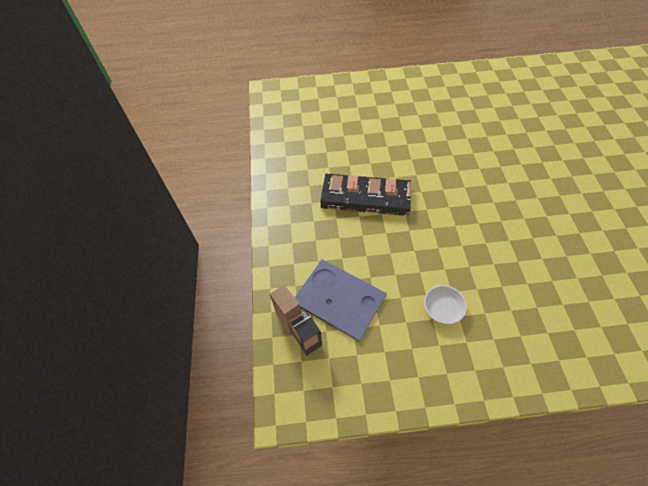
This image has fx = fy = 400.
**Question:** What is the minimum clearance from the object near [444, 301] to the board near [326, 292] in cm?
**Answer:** Approx. 6.5 centimeters

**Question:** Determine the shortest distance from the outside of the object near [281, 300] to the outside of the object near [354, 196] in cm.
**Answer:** Approx. 22.2 centimeters

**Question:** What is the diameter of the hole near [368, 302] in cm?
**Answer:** Approx. 2.5 centimeters

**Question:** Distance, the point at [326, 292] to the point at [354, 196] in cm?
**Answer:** Approx. 21.1 centimeters

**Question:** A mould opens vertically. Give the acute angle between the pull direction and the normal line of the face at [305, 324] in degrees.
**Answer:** Approx. 0 deg

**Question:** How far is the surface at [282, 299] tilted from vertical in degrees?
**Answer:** Approx. 89 deg

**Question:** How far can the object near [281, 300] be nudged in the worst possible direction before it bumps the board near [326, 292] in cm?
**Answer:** Approx. 0.8 centimeters

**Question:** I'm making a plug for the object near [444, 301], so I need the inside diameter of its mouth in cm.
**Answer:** Approx. 6.7 centimeters

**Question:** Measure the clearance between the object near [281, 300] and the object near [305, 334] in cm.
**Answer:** Approx. 0.5 centimeters

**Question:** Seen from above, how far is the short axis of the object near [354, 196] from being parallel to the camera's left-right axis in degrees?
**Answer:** Approx. 80 deg

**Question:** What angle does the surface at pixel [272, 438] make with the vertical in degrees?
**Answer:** Approx. 90 deg

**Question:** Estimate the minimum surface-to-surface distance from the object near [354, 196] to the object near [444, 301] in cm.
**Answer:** Approx. 16.6 centimeters

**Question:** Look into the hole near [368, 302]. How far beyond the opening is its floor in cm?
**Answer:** Approx. 0.5 centimeters

